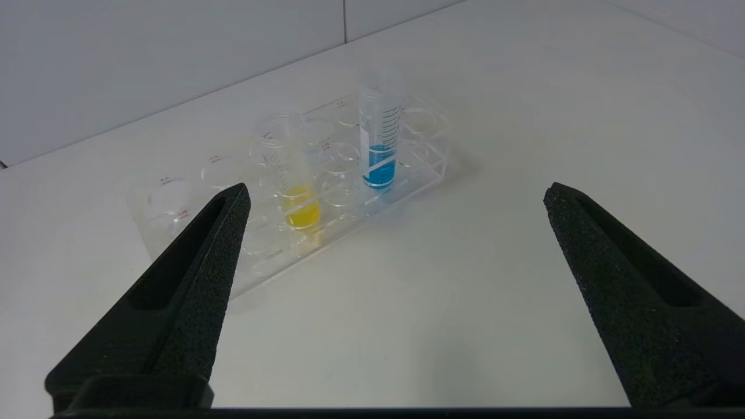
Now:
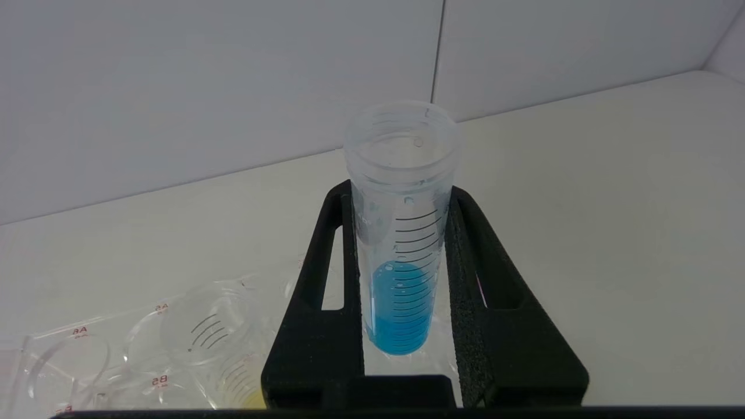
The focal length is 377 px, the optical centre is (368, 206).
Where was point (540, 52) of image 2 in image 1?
out of view
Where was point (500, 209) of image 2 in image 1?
[407, 88]
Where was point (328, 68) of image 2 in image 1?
out of view
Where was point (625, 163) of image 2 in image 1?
[485, 47]
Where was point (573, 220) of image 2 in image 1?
[456, 87]
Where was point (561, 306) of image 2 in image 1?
[455, 136]
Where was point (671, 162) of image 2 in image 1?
[515, 42]
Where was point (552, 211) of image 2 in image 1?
[442, 84]
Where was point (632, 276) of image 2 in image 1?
[495, 112]
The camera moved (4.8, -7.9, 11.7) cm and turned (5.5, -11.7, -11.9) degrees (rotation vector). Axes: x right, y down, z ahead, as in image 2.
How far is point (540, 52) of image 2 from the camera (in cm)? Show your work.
Same point in image 1: out of view, so can't triangulate
Depth by eye ≈ 38.1 cm
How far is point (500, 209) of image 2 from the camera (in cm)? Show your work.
Same point in image 1: (407, 88)
Lens distortion: small
With the camera's turn undone = (407, 88) rotated by (-5.5, 11.7, 11.9) degrees = (506, 141)
Parallax in y = 141 - 209 = -68 px
Pixels from centre = 141 - 206 = -65 px
Depth = (focal length × move down - pixels from centre × move ahead) / parallax = (377 × (-7.9) - (-65) × 11.7) / (-68) = (-2978.3 - (-760.5)) / (-68) = -2217.8 / (-68) = 32.6 cm
